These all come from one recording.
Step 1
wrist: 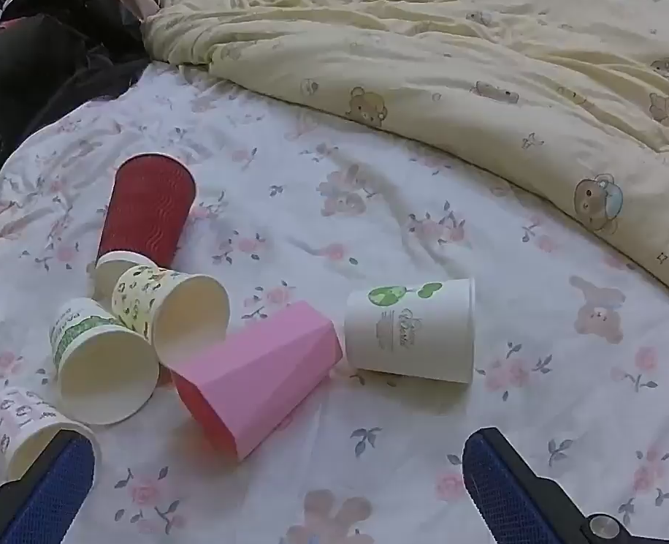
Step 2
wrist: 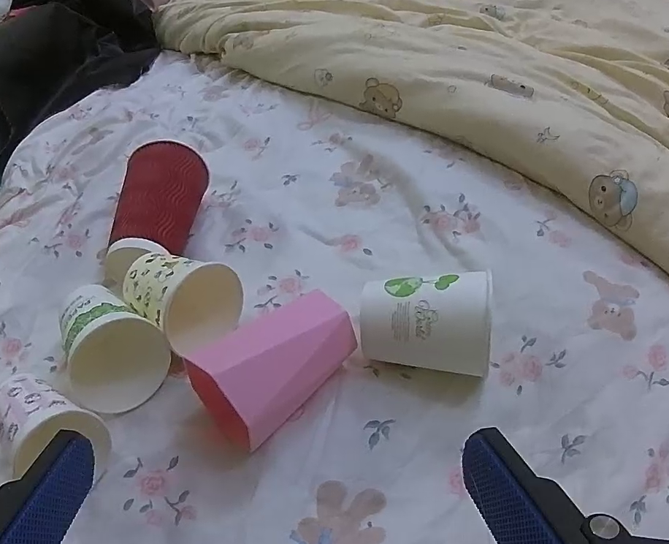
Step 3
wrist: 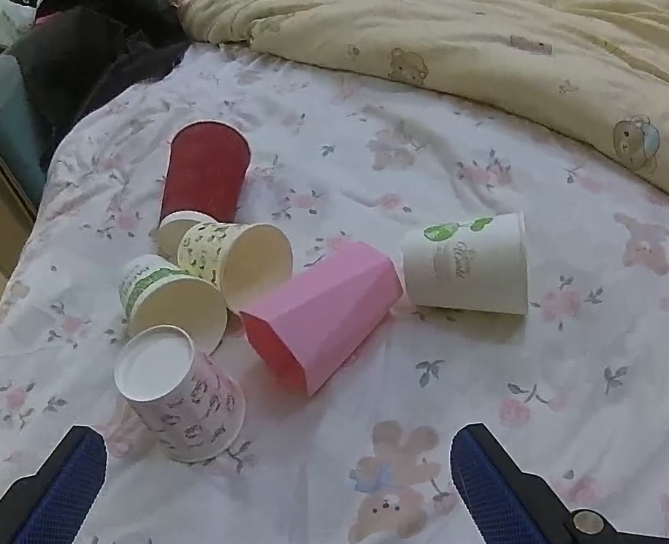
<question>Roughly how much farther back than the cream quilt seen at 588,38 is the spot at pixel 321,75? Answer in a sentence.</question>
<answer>The depth gap between the cream quilt seen at 588,38 and the farther spot at pixel 321,75 is 0.172 meters.</answer>
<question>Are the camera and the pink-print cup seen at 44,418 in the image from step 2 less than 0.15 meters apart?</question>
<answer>No.</answer>
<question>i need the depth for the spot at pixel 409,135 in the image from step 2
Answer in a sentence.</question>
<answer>Looking through the camera, the spot at pixel 409,135 in the image from step 2 is about 0.496 meters away.</answer>
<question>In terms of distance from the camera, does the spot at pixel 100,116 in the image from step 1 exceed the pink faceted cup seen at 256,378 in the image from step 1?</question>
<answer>Yes.</answer>
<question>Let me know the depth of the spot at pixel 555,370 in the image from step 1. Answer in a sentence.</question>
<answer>The distance from the camera to the spot at pixel 555,370 in the image from step 1 is 0.285 meters.</answer>
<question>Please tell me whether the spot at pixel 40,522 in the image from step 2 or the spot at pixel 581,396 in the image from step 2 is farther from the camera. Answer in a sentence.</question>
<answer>Of the spot at pixel 40,522 in the image from step 2 and the spot at pixel 581,396 in the image from step 2, the one with the larger depth is the spot at pixel 581,396 in the image from step 2.</answer>
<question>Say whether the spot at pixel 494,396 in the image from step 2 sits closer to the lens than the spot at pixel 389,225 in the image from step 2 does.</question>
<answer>Yes.</answer>
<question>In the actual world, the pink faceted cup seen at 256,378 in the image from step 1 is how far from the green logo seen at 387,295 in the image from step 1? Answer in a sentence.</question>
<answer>Going straight from the pink faceted cup seen at 256,378 in the image from step 1 to the green logo seen at 387,295 in the image from step 1 covers 0.098 meters.</answer>
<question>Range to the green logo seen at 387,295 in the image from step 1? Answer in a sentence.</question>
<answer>The camera sees the green logo seen at 387,295 in the image from step 1 at a depth of 0.285 meters.</answer>
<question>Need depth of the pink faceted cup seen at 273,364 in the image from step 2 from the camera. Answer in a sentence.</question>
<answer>The picture puts the pink faceted cup seen at 273,364 in the image from step 2 at a depth of 0.248 meters.</answer>
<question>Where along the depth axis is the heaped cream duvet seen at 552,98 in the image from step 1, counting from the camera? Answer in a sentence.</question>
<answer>The camera sees the heaped cream duvet seen at 552,98 in the image from step 1 at a depth of 0.464 meters.</answer>
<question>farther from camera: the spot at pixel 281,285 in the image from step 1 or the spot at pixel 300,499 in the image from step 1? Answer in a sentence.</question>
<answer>From the camera's viewpoint, the farther of the spot at pixel 281,285 in the image from step 1 and the spot at pixel 300,499 in the image from step 1 is the spot at pixel 281,285 in the image from step 1.</answer>
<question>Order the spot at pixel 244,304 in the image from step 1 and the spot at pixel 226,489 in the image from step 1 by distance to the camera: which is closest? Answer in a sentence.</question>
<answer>Between the spot at pixel 244,304 in the image from step 1 and the spot at pixel 226,489 in the image from step 1, the one more in the foreground is the spot at pixel 226,489 in the image from step 1.</answer>
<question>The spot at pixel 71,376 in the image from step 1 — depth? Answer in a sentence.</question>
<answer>Judging by eye, the spot at pixel 71,376 in the image from step 1 is 0.243 meters from the camera.</answer>
